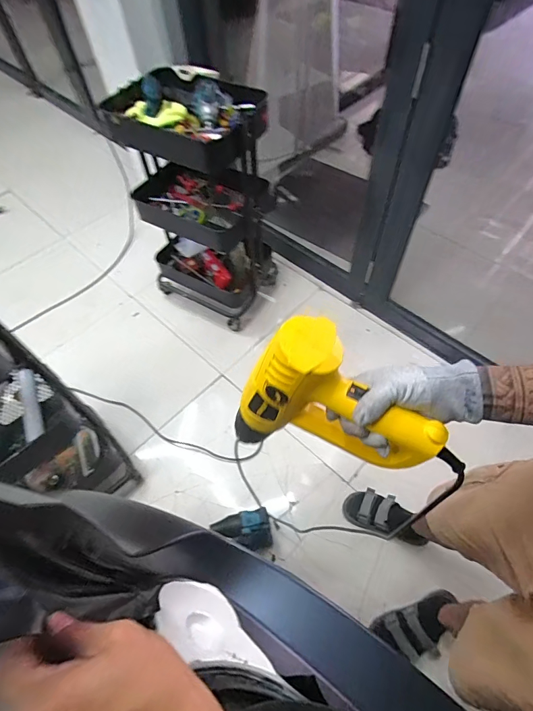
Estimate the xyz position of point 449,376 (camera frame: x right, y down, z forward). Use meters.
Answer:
(0.186, 0.021, 0.383)

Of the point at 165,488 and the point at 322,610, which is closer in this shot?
the point at 322,610

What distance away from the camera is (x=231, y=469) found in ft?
4.18

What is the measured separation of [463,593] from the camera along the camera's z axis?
1.04m

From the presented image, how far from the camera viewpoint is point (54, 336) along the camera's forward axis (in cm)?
158.2

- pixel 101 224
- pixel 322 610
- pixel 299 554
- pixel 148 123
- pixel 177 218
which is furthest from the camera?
pixel 101 224

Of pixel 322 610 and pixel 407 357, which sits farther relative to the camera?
pixel 407 357

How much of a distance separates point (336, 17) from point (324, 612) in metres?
2.25

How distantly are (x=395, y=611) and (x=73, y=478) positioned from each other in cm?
96.1

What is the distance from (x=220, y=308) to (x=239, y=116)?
26.42 inches

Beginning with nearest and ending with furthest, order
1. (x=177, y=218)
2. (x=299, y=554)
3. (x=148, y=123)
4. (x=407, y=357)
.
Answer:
1. (x=148, y=123)
2. (x=299, y=554)
3. (x=177, y=218)
4. (x=407, y=357)

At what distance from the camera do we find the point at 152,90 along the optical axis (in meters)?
1.01

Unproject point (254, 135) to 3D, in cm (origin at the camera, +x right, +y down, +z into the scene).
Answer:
(-3.5, -61.1, 104.8)

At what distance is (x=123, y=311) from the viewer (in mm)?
1653

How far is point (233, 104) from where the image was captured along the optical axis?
1.09 m

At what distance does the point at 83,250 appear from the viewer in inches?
75.61

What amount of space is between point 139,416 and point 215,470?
0.35 metres

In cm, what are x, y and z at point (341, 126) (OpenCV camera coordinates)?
(47.7, -146.4, 240.8)

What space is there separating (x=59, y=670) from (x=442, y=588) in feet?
3.77

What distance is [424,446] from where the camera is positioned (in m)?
0.38

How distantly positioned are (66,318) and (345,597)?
4.843 feet

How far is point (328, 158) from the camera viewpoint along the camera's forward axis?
2387 millimetres

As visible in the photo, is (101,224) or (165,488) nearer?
(165,488)
